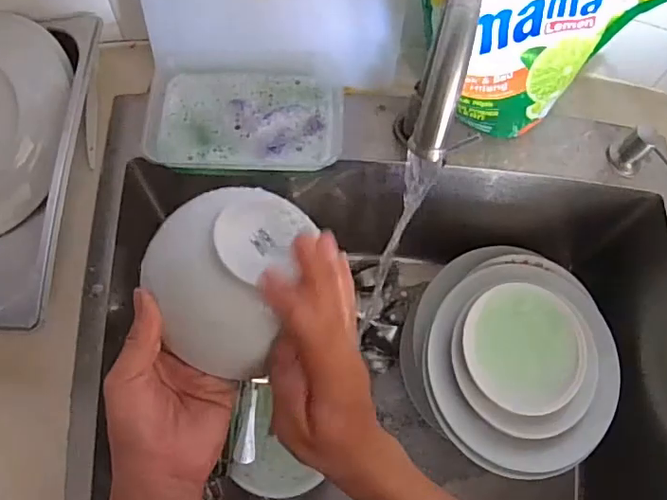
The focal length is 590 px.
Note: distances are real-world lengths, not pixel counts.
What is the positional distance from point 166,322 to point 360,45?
1.065ft

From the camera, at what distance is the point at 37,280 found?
0.417 metres

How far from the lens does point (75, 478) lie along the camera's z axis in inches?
16.72

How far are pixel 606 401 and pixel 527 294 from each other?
151 millimetres

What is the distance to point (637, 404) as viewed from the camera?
579 mm

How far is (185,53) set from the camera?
1.669 feet

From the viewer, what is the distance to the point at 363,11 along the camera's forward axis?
1.597ft

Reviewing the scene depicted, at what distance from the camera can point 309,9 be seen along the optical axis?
480 millimetres

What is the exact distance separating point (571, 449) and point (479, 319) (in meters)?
0.174

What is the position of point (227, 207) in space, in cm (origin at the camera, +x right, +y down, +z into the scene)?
(-5.9, -2.4, 32.5)

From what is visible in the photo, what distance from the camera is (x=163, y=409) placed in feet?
1.054

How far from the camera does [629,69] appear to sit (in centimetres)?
58.9

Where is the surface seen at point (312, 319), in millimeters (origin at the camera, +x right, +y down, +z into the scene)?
(-11, 37, 312)

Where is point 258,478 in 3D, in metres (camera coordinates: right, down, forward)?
(-0.079, 0.247, 0.594)

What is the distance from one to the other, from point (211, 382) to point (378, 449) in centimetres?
11.4

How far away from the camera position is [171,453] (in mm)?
308
